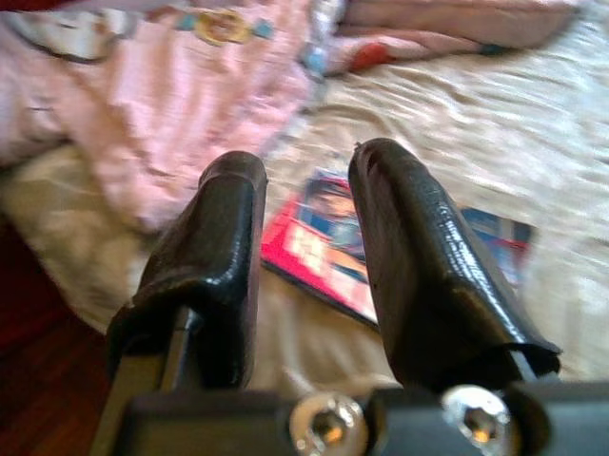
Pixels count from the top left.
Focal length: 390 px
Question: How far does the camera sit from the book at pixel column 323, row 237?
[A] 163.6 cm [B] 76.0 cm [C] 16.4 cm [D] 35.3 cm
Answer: [D] 35.3 cm

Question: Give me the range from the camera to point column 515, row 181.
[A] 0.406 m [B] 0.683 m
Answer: [A] 0.406 m

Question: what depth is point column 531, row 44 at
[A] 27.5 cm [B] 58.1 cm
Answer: [B] 58.1 cm

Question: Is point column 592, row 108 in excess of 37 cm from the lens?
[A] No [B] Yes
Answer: [B] Yes

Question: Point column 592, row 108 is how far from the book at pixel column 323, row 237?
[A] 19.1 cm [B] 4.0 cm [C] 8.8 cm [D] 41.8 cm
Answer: [D] 41.8 cm

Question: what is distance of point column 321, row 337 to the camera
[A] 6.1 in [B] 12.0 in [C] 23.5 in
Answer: [B] 12.0 in

